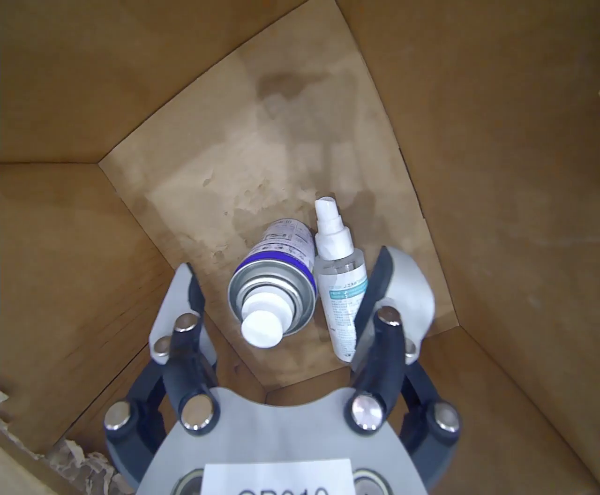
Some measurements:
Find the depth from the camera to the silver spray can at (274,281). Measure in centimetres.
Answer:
~10.8cm
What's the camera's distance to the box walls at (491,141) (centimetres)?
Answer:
~8.0cm
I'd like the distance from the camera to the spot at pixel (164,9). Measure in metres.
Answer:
~0.094m
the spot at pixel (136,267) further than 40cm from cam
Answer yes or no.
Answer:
no
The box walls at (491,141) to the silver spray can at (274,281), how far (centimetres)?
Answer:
~10.5cm
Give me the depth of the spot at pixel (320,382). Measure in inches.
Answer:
~9.4in
